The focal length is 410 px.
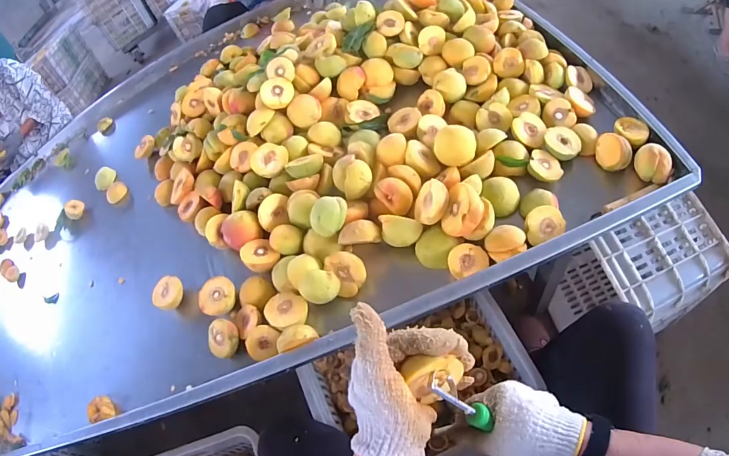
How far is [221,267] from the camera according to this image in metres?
0.66

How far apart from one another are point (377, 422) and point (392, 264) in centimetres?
35.1

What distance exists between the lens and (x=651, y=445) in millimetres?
265

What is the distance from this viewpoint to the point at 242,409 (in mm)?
873

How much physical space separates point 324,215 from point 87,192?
82.3 cm

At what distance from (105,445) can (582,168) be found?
4.615ft

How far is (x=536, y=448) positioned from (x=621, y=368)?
168mm

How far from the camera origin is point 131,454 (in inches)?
37.63

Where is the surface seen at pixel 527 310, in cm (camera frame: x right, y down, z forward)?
(36.7, 18.2, 85.4)

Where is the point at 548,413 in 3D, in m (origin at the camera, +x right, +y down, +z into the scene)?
(0.172, 0.173, 0.328)

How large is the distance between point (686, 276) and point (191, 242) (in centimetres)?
87.4

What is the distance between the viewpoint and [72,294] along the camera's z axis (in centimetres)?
75.8

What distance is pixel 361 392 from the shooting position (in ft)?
1.02

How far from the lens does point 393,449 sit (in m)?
0.30

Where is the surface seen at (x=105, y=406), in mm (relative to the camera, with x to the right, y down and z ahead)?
(-464, 297, 560)

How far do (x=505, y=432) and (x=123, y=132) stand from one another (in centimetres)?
122.5

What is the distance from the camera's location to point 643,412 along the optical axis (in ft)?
1.24

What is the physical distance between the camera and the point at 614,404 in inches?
14.83
